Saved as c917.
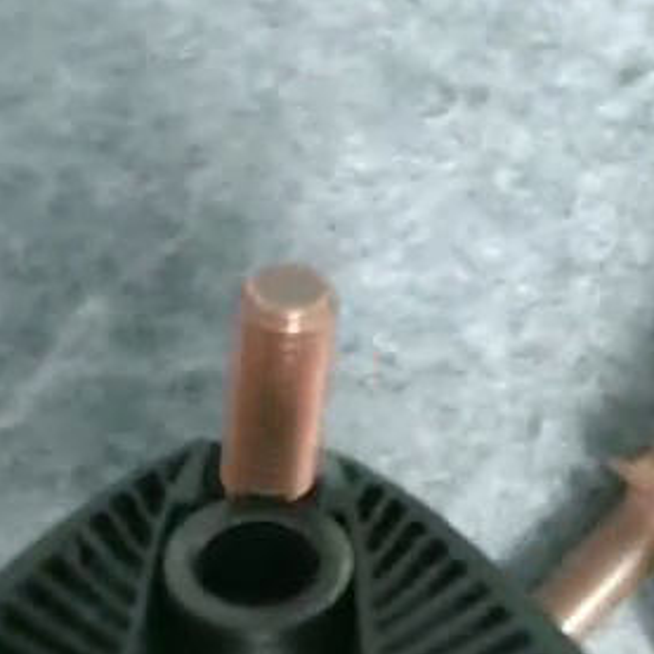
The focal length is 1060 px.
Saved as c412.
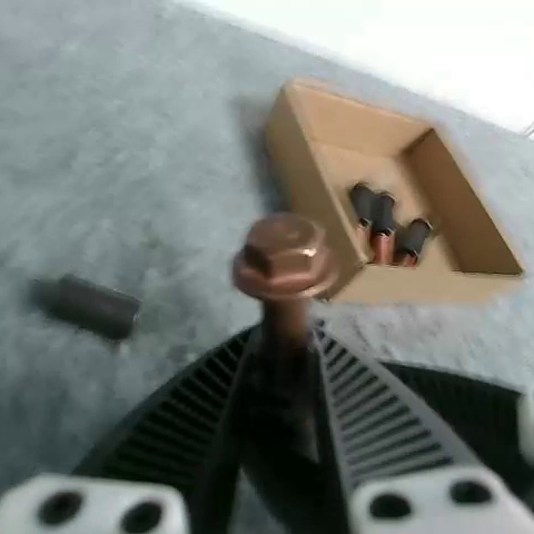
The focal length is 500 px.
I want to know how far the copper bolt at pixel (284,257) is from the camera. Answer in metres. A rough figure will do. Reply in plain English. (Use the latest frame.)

0.10 metres.

